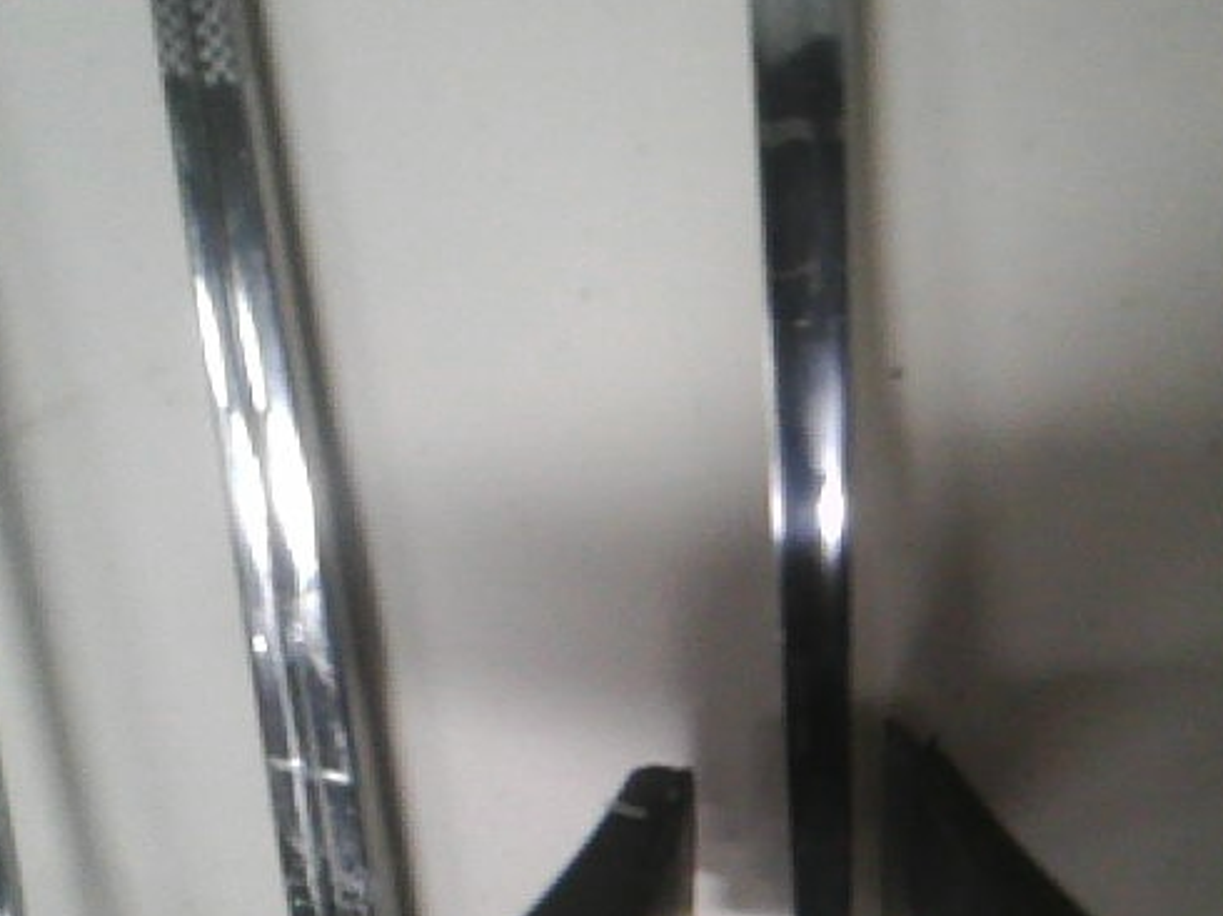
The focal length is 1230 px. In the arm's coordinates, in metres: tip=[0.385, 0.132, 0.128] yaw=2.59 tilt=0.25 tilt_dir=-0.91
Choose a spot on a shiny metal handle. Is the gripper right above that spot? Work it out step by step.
Shiny metal handle: at (335, 839)
Spot straight below the gripper: (825, 806)
Gap right in the picture ~ -0.058 m
Gap up in the picture ~ -0.010 m
Picture right, in the arm's axes = (cos(yaw), sin(yaw)) = (cos(2.59), sin(2.59)) = (-0.852, 0.524)
Picture up, in the arm's axes = (-sin(yaw), cos(yaw)) = (-0.524, -0.852)
Move = gap right * picture right + gap up * picture up = -0.058 * (-0.852, 0.524) + (-0.010) * (-0.524, -0.852) = (0.055, -0.022) m
Target = tip + move = (0.385, 0.132) + (0.055, -0.022) = (0.440, 0.110) m
Distance to move = sqrt(0.055**2 + (-0.022)**2) = 0.059 m
Lined up (within 0.02 m)? 0.059 >= 0.02, so no
